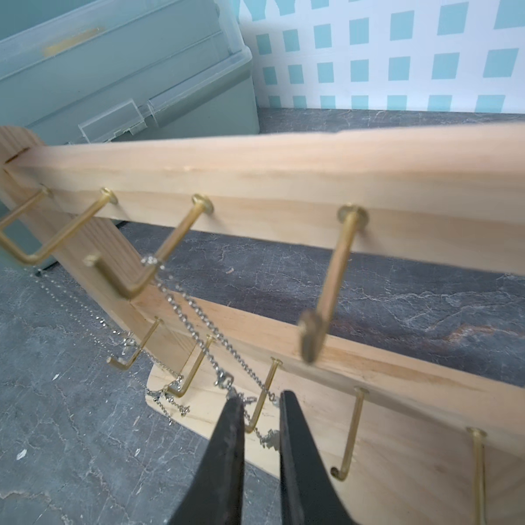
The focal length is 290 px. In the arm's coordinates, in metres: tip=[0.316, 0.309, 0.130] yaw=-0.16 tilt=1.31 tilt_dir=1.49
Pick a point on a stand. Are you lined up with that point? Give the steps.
Stand: pixel (345, 168)
Spot straight below the gripper: (315, 502)
Offset right in the picture: about 0.036 m
Offset up in the picture: about 0.018 m
Picture right, in the arm's axes = (cos(yaw), sin(yaw)) = (cos(-0.16), sin(-0.16)) = (0.987, -0.159)
Picture up, in the arm's axes = (-sin(yaw), cos(yaw)) = (0.159, 0.987)
Move = offset right * picture right + offset up * picture up = 0.036 * (0.987, -0.159) + 0.018 * (0.159, 0.987) = (0.038, 0.012) m
Goal = tip + move = (0.316, 0.309) + (0.038, 0.012) = (0.354, 0.321) m
Length of the move = sqrt(0.038^2 + 0.012^2) = 0.040 m
Lined up (within 0.02 m)? 0.040 >= 0.02, so no
